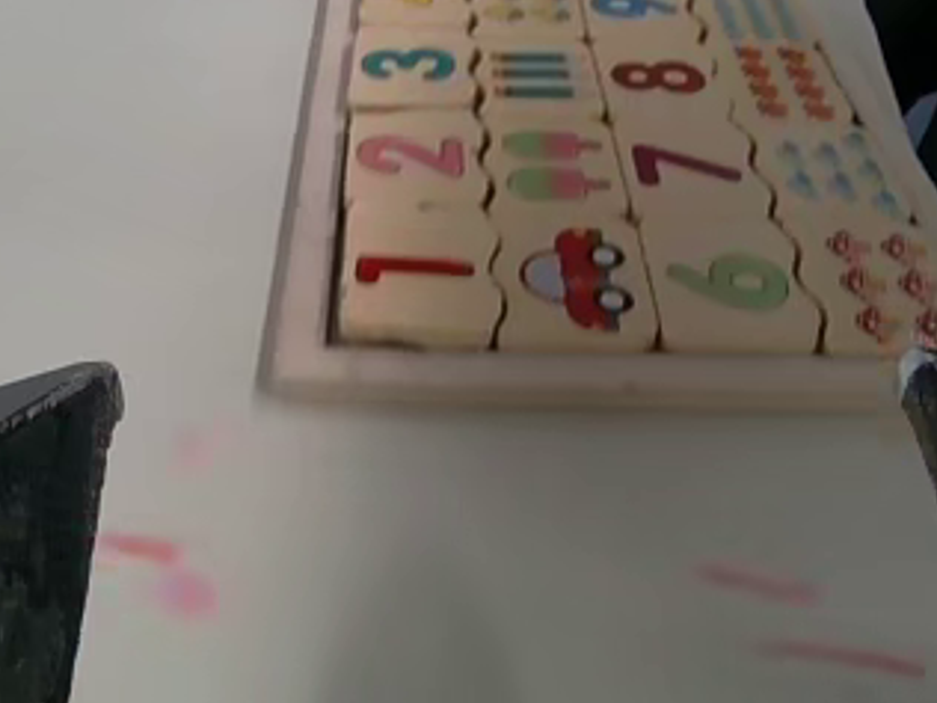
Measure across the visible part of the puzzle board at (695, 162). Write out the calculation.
True span ≈ 13.1 cm
Edges: (294, 157), (920, 166)
Apparent span = sqrt((920 - 294)^2 + (166 - 157)^2) = 626 px
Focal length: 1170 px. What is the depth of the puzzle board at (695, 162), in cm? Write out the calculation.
Distance = focal length * true span / apparent span = 1170 * 13.1 / 626 = 24.5 cm
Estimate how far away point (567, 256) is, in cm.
21.5
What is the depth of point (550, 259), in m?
0.214
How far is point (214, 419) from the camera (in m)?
0.186
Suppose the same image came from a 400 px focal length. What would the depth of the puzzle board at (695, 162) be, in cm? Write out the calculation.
Distance = focal length * true span / apparent span = 400 * 13.1 / 626 = 8.4 cm
